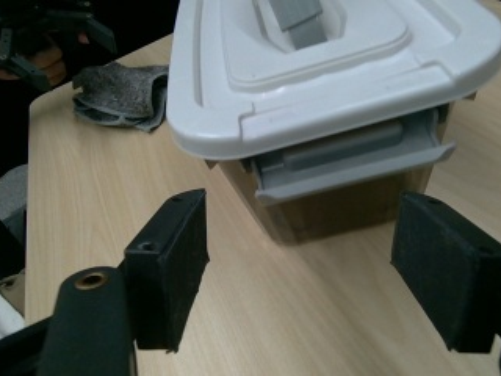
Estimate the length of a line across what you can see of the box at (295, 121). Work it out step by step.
Real span ≈ 13.2 cm
Opposite edges: (169, 121), (445, 121)
Apparent span = 445 - 169 = 276 px
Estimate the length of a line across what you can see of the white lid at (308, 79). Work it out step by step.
Real span ≈ 15.7 cm
Opposite edges: (169, 79), (489, 79)
Apparent span = 489 - 169 = 320 px
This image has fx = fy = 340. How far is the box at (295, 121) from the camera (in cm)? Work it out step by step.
Distance from the camera = focal length · real span / apparent span = 340 · 13.2 / 276 = 16.3 cm
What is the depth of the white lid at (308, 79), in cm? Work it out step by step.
Distance from the camera = focal length · real span / apparent span = 340 · 15.7 / 320 = 16.7 cm
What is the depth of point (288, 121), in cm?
14.9
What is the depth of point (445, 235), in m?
0.08
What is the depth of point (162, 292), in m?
0.07
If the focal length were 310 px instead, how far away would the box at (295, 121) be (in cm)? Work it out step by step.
Distance from the camera = focal length · real span / apparent span = 310 · 13.2 / 276 = 14.8 cm
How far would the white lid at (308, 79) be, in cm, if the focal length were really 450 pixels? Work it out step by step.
Distance from the camera = focal length · real span / apparent span = 450 · 15.7 / 320 = 22.1 cm
